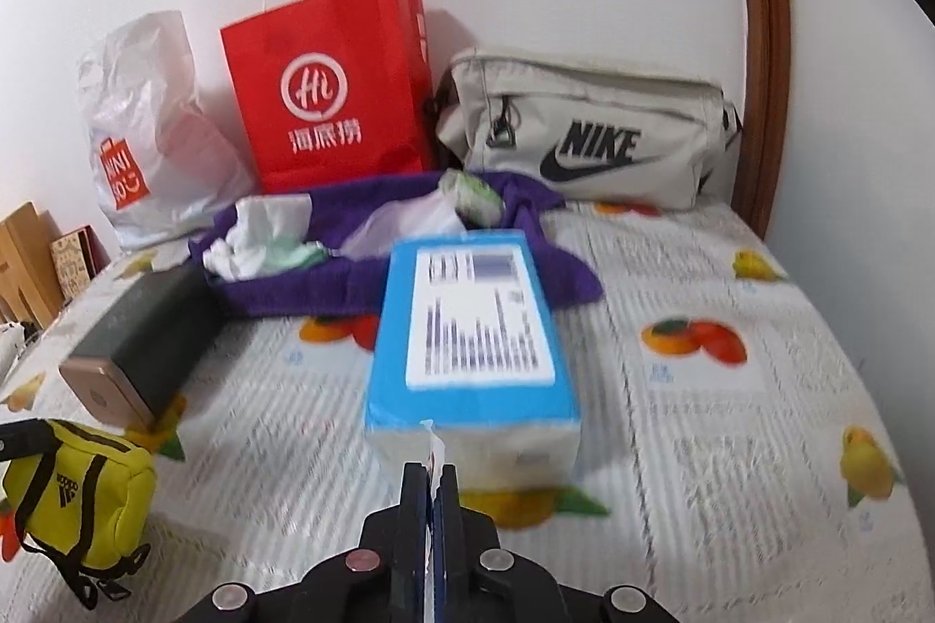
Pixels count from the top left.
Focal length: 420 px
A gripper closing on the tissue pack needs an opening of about 0.09 m.
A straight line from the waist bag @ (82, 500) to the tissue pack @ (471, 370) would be 0.20 m long.
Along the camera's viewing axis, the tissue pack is 0.18 m out.
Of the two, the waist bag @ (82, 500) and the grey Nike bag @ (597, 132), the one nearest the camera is the waist bag.
